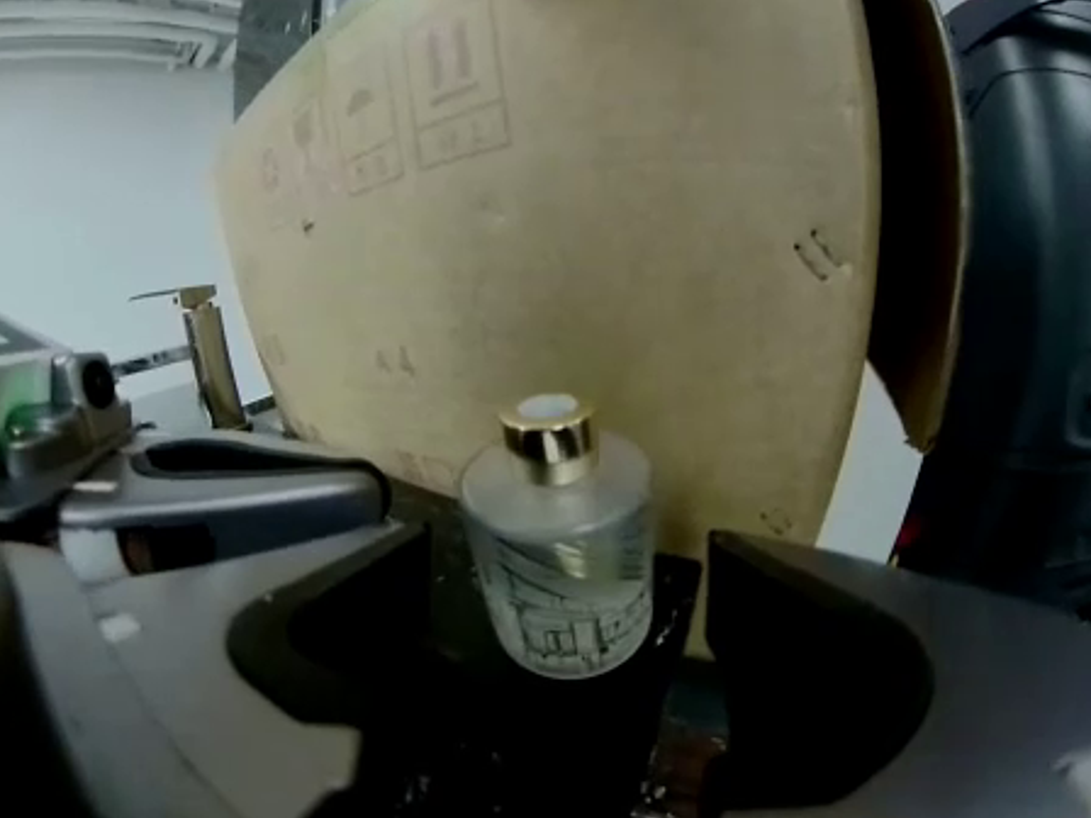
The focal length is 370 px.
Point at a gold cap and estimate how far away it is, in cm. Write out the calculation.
Location: (546, 429)
Opposite edges: (507, 442), (592, 436)
Size in the image = sqrt((592 - 507)^2 + (442 - 436)^2) = 85 px
True size: about 2.3 cm
Depth = focal length * true size / size in the image = 370 * 2.3 / 85 = 10.0 cm
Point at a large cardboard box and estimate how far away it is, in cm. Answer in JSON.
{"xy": [578, 152], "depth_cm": 12.9}
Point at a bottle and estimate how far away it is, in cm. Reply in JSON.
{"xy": [556, 502], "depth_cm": 9.3}
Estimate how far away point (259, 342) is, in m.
0.31
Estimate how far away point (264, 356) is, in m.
0.32
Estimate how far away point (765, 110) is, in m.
0.10
